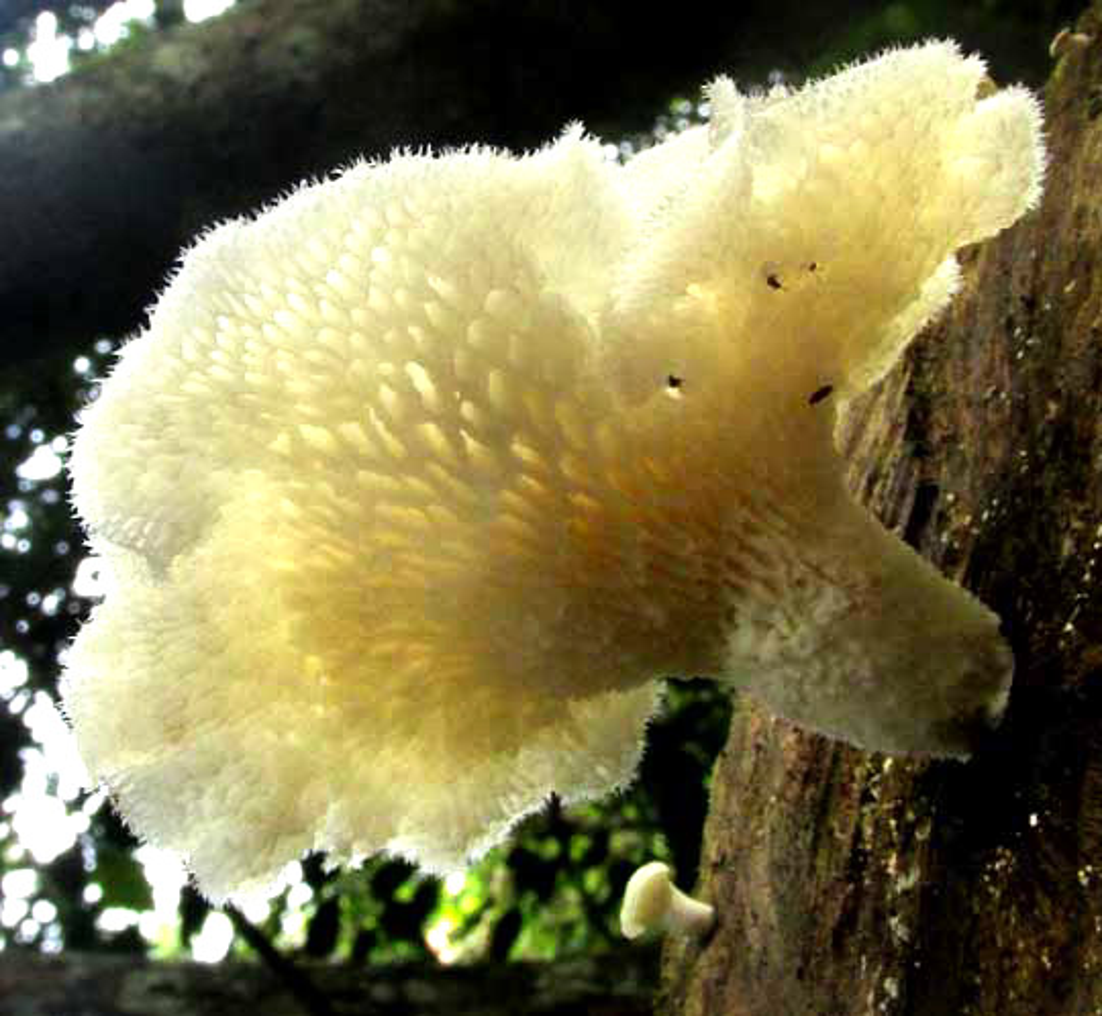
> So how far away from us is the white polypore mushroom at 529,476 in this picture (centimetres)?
About 13.4 centimetres from the camera.
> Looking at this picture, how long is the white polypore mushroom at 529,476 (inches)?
It measures roughly 3.1 inches.
